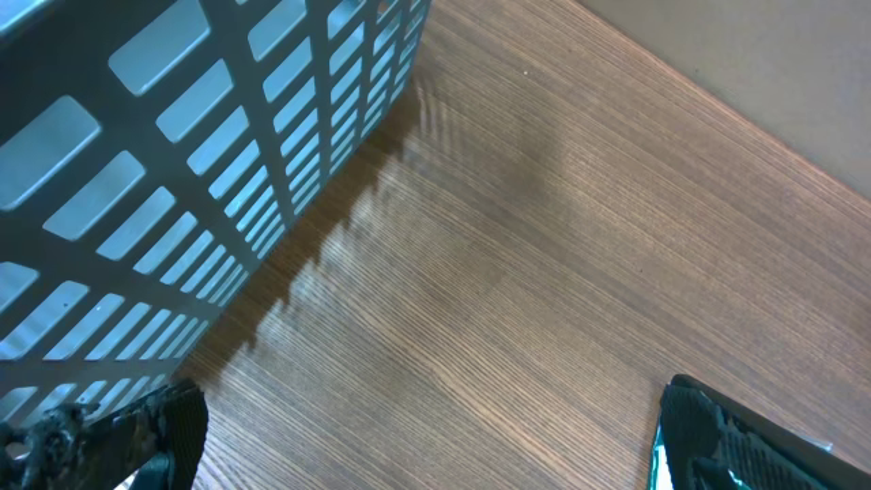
fingertips to the gray basket located at (192, 108), forward component along the approach axis only (centimetres)? A rough figure will do. Number only. Answer: 6
Is the pointing axis of your fingers within 4 cm of the gray basket located at (192, 108)? Answer: no
